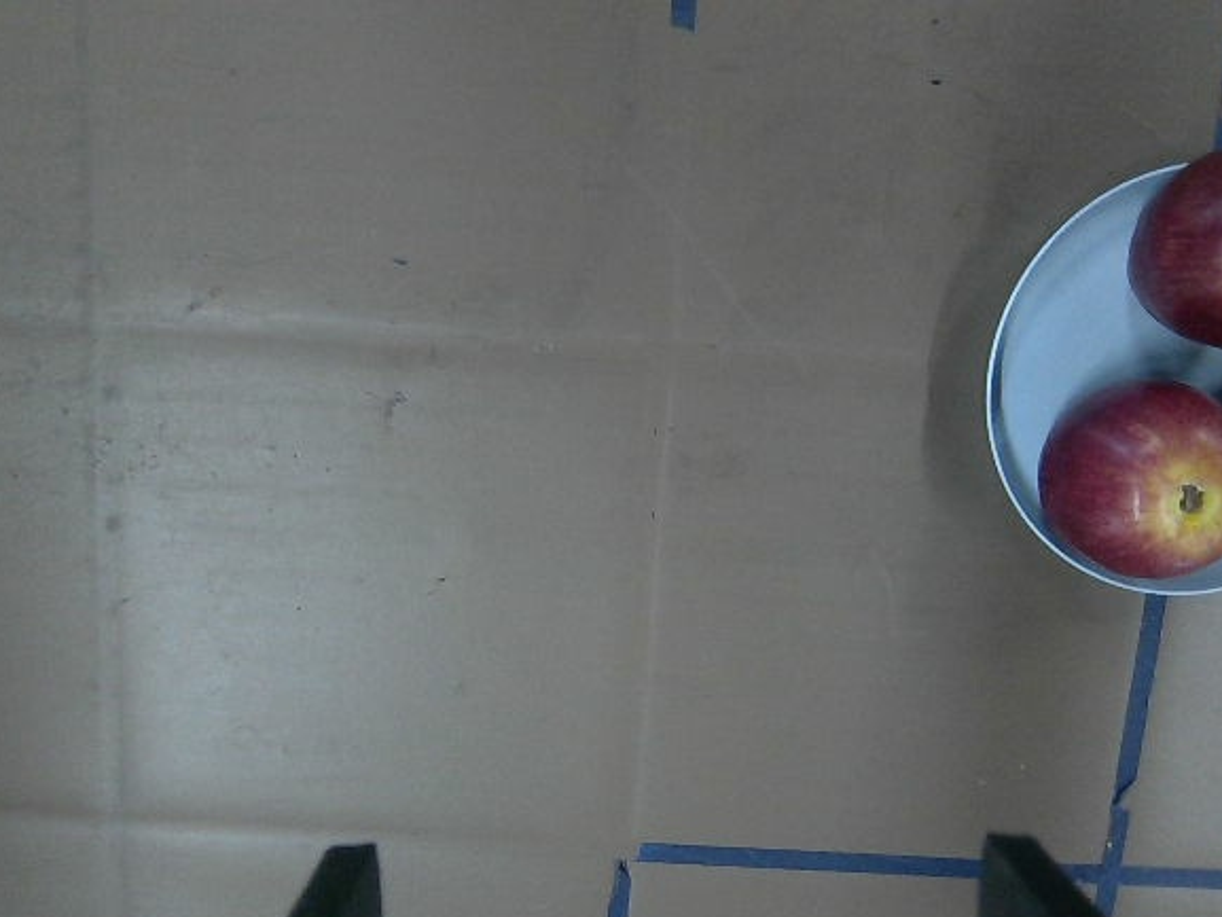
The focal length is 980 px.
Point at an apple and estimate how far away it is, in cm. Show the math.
Pixel: (1155, 475)
Opposite edges: (1153, 382), (1153, 577)
Apparent size = 577 − 382 = 195 px
Real size ≈ 7.7 cm
Depth = focal length × real size ÷ apparent size = 980 × 7.7 ÷ 195 = 38.7 cm
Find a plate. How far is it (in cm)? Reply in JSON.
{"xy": [1074, 329], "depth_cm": 42.5}
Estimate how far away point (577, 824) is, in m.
0.464
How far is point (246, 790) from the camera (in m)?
0.459
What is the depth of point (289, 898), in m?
0.469
